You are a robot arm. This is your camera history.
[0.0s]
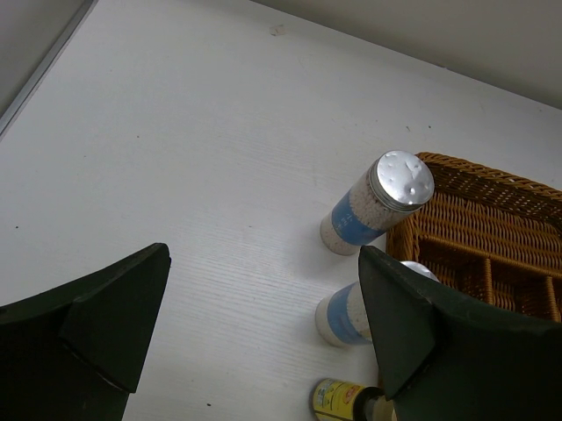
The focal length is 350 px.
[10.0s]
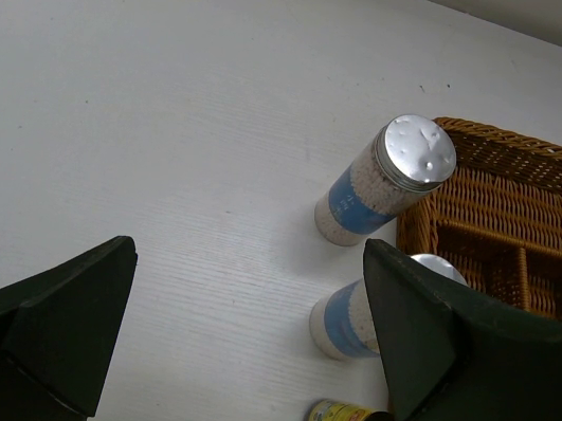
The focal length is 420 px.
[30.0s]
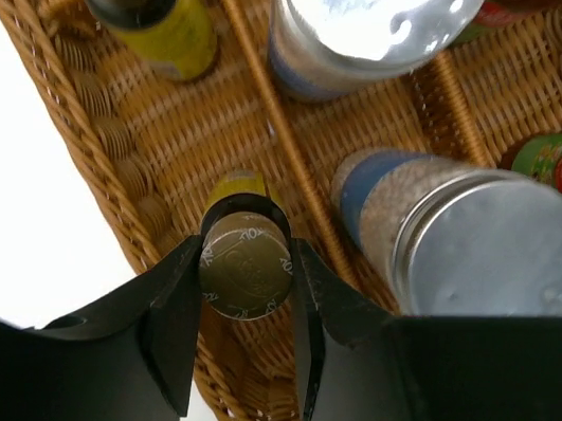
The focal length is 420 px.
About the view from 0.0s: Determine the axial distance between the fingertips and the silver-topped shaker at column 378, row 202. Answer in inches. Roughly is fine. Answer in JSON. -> {"value_in": 5}
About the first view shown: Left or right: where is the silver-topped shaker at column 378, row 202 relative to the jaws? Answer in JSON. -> {"value": "right"}
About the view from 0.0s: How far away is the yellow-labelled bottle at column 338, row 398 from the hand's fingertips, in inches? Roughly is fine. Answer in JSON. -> {"value_in": 8}
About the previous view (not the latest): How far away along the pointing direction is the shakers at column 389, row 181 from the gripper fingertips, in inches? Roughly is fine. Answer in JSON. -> {"value_in": 4}
